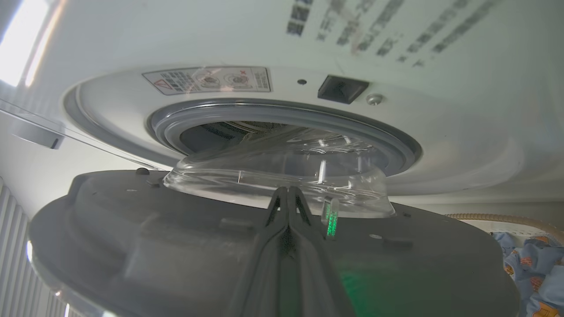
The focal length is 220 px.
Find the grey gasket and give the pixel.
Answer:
(282, 112)

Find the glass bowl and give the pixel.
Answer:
(273, 176)

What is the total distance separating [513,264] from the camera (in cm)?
34.6
